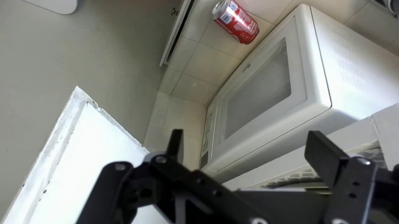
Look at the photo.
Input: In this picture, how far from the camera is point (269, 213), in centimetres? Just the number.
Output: 7.8
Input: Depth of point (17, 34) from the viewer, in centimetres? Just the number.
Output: 80.6
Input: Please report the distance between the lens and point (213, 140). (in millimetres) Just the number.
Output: 753
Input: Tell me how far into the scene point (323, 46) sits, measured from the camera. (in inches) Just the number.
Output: 18.6
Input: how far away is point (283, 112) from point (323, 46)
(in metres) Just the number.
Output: 0.166
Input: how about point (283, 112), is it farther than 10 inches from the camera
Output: Yes.
